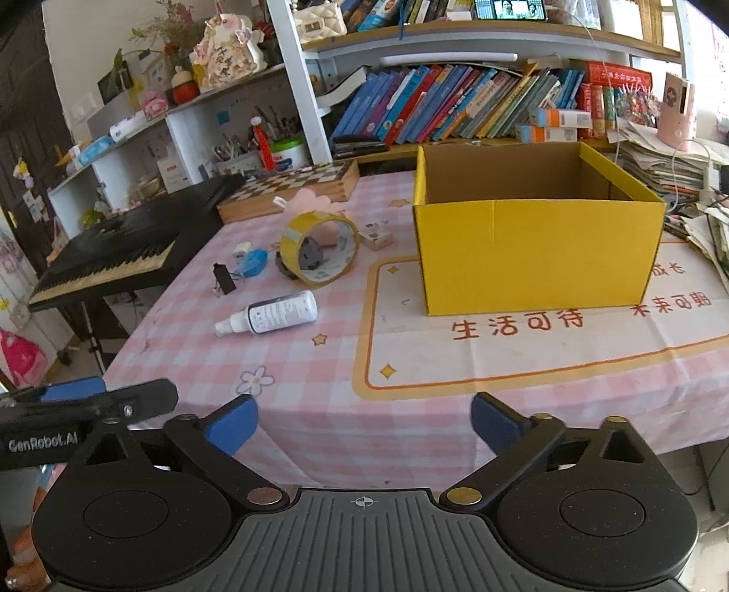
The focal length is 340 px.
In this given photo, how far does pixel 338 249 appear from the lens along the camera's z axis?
446mm

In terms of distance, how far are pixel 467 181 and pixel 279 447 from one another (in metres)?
0.41

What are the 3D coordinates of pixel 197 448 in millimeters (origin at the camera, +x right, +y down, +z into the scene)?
(-39, 31, 68)

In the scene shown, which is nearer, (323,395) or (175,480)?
(175,480)

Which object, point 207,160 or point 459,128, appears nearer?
point 459,128

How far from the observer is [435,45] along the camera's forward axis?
625mm

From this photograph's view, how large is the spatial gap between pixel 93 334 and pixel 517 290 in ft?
4.82

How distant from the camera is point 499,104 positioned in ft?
2.09

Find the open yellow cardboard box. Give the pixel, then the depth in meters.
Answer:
[538, 255], 0.266 meters

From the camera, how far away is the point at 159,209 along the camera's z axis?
2.543ft

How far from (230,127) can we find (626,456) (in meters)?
1.20

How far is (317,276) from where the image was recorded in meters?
0.43

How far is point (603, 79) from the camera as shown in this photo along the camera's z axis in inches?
20.85

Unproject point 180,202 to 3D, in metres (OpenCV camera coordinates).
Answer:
(-0.485, -0.294, 0.759)

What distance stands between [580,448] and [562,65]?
3.081ft

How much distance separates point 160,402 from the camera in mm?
150

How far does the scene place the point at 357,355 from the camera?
1.035ft

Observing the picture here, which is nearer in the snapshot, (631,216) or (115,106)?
(631,216)
